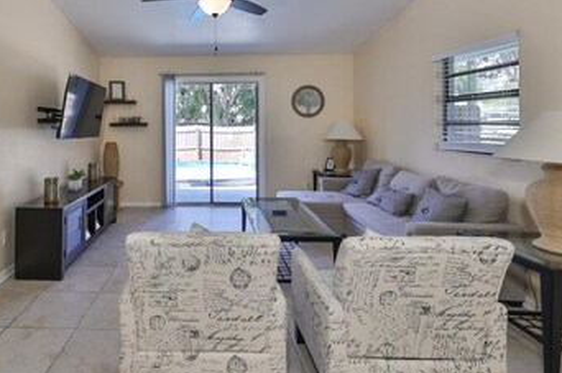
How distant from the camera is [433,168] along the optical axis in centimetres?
449

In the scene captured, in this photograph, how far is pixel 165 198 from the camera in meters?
6.01

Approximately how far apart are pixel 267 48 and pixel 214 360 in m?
4.93

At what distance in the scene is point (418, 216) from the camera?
3.66 metres

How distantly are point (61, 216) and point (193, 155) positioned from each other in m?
3.34

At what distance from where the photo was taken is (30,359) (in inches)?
79.7

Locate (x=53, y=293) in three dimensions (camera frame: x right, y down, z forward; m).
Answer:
(-1.87, 0.87, 2.79)

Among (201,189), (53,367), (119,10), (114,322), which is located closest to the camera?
(53,367)

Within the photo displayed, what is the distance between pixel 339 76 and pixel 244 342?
538 cm

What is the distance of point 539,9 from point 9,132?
14.2 feet

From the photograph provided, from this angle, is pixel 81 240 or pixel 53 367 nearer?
pixel 53 367

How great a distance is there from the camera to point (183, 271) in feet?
5.07

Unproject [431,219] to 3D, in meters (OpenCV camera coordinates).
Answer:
(1.14, 0.21, 3.48)

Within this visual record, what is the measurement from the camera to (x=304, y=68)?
6185 mm

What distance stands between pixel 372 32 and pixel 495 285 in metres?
4.46

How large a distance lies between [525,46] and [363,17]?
2.14 meters

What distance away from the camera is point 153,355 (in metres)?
1.66

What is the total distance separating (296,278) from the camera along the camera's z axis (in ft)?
7.50

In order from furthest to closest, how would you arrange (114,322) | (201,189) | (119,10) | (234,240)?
1. (201,189)
2. (119,10)
3. (114,322)
4. (234,240)

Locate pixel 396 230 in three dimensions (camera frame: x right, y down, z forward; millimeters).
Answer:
(945, 340, 3746)

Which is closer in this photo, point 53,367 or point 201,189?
point 53,367

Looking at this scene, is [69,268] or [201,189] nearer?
[69,268]

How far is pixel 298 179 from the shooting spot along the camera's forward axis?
6.46 m
